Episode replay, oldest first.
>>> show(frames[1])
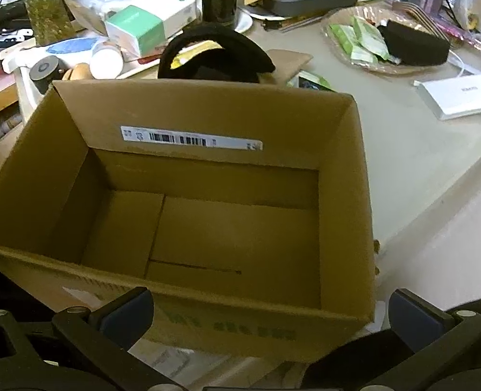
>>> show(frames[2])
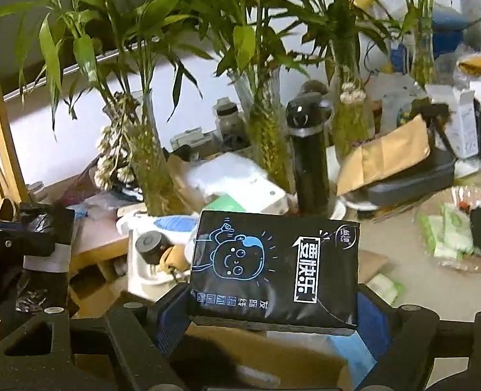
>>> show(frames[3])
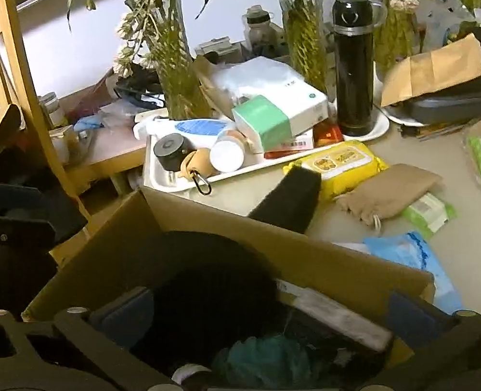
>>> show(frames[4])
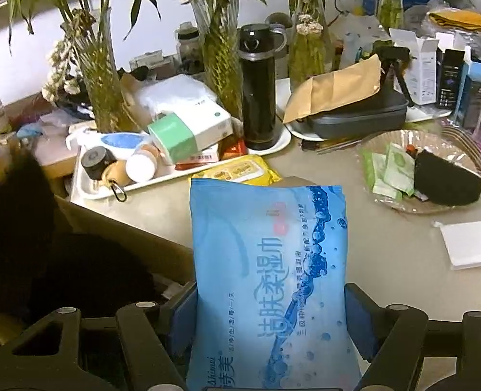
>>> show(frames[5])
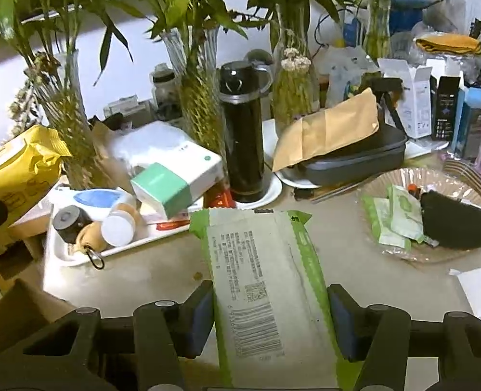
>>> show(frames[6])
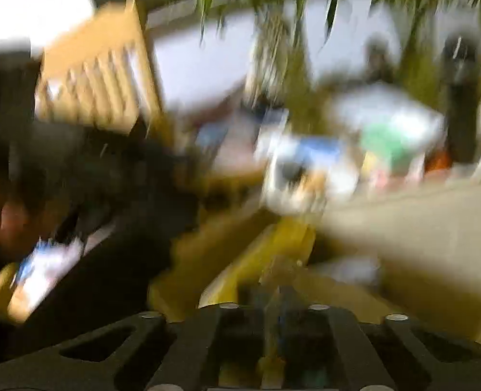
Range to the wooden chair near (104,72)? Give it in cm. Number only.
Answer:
85.3
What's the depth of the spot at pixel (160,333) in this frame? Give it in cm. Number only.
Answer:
8.4
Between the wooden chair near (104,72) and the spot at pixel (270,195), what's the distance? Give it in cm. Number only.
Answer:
54.5
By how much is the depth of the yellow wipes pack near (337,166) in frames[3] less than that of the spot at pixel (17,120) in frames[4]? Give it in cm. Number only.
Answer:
56.6
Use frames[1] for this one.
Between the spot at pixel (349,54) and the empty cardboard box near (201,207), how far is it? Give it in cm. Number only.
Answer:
38.0
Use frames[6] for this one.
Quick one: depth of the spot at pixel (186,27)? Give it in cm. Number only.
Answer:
119.1
